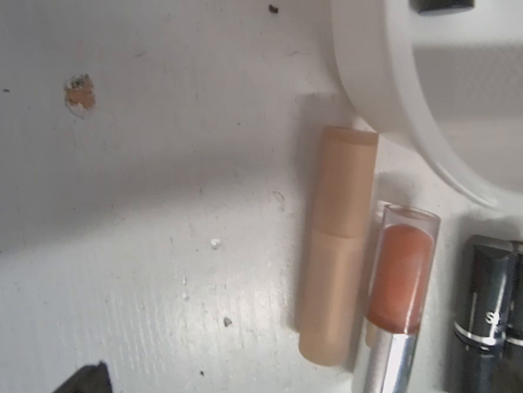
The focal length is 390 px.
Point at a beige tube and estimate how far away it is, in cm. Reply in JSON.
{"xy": [334, 245], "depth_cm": 15.0}
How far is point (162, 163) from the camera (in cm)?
14.6
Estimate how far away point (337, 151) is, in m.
0.146
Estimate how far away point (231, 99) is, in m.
0.149
